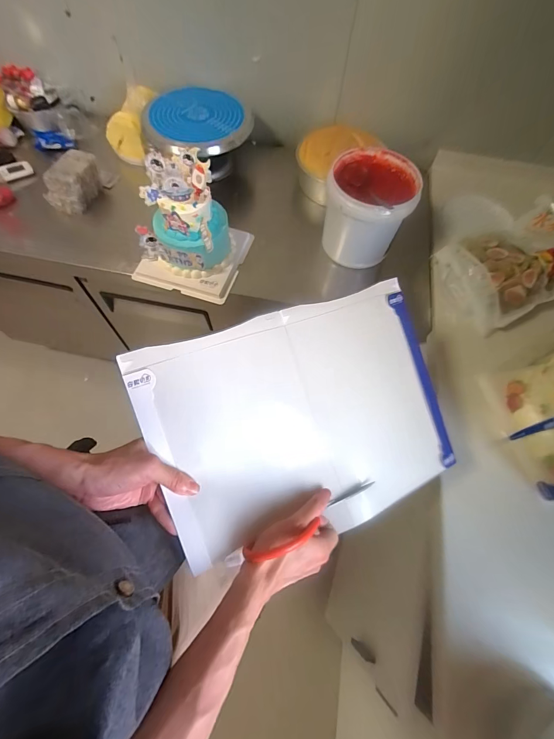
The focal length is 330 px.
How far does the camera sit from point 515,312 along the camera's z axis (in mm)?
758

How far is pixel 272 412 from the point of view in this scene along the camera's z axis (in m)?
0.478

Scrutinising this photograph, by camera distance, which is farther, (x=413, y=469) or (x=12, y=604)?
(x=413, y=469)

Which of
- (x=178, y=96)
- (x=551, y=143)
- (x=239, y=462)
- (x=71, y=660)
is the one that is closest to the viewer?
(x=71, y=660)

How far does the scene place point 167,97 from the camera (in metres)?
0.884

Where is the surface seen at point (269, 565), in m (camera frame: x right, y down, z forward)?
(-0.008, 0.216, 0.367)

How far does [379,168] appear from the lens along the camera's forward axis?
2.568ft

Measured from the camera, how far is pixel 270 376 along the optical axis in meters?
0.473

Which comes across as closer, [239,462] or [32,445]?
[32,445]

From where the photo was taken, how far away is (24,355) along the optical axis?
154.4cm

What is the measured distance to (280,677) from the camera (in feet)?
4.101

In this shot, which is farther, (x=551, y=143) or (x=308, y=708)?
(x=308, y=708)

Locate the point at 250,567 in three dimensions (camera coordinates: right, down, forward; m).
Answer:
(-0.029, 0.217, 0.364)

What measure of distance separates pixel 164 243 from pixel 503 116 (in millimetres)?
1133

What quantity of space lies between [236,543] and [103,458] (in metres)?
0.183

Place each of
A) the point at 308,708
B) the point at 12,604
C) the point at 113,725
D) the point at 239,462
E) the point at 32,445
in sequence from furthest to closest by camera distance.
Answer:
the point at 308,708 > the point at 239,462 > the point at 32,445 > the point at 113,725 > the point at 12,604

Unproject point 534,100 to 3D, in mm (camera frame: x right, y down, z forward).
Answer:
(759, -794, 982)

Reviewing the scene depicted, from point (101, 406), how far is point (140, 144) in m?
1.099

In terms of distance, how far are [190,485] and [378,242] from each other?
26.62 inches

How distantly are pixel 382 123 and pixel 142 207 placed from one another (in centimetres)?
97.4

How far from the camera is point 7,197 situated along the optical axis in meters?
0.875

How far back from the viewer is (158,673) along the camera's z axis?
0.282m

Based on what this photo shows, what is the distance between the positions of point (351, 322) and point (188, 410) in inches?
10.66
